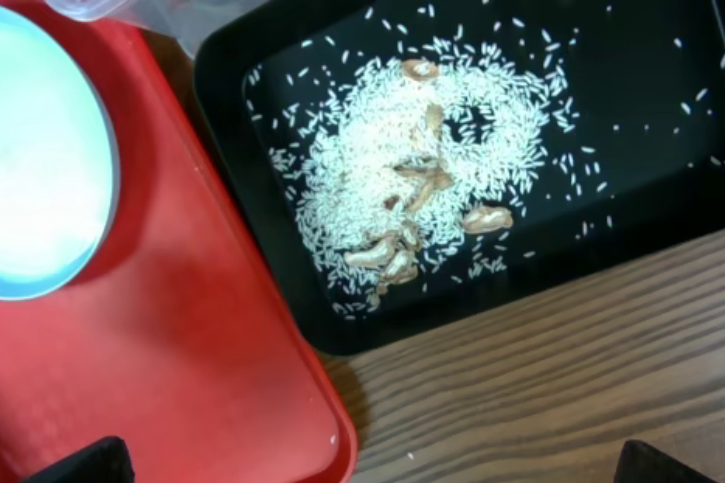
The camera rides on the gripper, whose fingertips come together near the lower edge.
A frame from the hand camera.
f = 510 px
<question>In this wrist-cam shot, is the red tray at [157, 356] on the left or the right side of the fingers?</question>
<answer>Left, I think.</answer>
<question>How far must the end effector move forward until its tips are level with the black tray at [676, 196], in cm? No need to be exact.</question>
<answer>Roughly 19cm.</answer>
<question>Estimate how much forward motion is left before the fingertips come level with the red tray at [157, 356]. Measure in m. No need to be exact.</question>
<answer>0.22m in the pointing direction.</answer>
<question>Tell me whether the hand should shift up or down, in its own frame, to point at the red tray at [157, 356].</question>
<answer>It's down in the gripper's frame.</answer>
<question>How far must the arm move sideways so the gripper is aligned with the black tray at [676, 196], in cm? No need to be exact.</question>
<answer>16cm to the right, approximately.</answer>
